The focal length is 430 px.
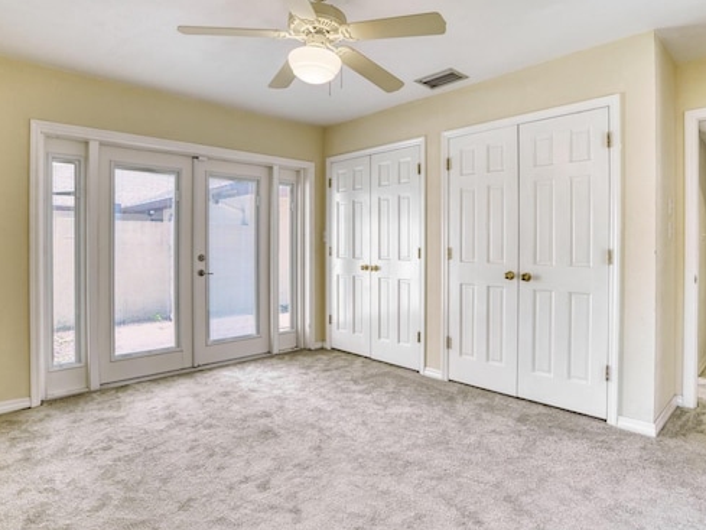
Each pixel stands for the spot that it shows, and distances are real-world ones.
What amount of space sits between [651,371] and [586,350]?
387 mm

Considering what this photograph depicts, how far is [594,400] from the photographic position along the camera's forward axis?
9.58 feet

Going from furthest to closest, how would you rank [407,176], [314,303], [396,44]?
[314,303] → [407,176] → [396,44]

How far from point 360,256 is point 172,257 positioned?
5.98ft

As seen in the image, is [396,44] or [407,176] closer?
[396,44]

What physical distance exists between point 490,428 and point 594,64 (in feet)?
8.25

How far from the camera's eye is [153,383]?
378 cm

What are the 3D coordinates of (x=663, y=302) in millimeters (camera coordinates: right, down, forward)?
(2056, 246, 2816)

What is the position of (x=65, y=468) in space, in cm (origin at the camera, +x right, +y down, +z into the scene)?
(-151, 107, 235)

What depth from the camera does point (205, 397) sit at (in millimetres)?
3402

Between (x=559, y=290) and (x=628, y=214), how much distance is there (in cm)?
68

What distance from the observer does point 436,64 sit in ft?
10.2

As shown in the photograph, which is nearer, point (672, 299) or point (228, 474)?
point (228, 474)

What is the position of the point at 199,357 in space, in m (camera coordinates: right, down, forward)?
(-1.45, 0.87, 4.18)

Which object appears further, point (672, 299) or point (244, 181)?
point (244, 181)

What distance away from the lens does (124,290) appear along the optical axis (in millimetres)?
3777

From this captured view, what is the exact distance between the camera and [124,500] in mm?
2058

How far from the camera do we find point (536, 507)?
196cm

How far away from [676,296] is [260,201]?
3749 mm

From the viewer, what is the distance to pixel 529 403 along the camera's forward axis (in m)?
3.21

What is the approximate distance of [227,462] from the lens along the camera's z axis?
2398mm

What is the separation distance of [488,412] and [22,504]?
2666mm

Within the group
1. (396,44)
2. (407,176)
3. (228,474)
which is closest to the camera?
(228,474)
